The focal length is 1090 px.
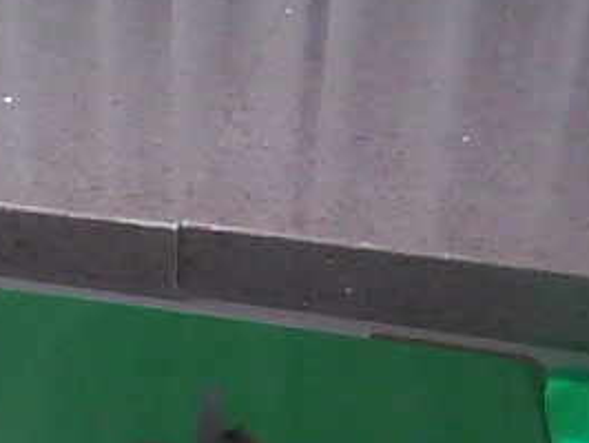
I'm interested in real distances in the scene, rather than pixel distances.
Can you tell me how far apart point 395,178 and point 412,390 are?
183 mm

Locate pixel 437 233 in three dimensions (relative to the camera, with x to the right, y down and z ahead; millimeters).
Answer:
(73, 6, 578)

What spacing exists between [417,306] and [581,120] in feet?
0.817

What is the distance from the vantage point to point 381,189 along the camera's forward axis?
0.622 metres

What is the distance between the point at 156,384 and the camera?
1.551 ft

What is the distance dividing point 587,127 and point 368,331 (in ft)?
0.837

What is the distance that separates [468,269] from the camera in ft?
1.817

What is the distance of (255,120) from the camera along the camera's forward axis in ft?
2.326

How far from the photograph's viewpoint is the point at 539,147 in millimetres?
702

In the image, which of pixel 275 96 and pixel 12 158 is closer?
pixel 12 158

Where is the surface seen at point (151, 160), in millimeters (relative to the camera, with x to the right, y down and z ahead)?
(-84, -36, 636)

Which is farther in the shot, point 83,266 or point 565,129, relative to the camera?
point 565,129

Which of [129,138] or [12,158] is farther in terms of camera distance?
[129,138]

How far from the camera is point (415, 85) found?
79.2cm

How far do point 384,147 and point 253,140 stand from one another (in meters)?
0.080

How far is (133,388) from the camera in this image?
468 millimetres

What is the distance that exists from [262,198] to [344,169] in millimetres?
67

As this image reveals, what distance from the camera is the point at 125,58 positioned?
2.628 feet

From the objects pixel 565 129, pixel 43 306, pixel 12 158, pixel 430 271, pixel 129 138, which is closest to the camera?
pixel 43 306

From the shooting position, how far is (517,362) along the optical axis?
51.5 centimetres

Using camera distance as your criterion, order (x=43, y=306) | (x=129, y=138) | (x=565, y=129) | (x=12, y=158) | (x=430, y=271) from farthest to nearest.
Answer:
(x=565, y=129) → (x=129, y=138) → (x=12, y=158) → (x=430, y=271) → (x=43, y=306)

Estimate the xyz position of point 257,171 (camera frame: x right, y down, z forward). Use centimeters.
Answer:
(-2.1, -2.9, 63.1)

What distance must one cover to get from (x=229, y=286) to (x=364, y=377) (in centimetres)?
11.0
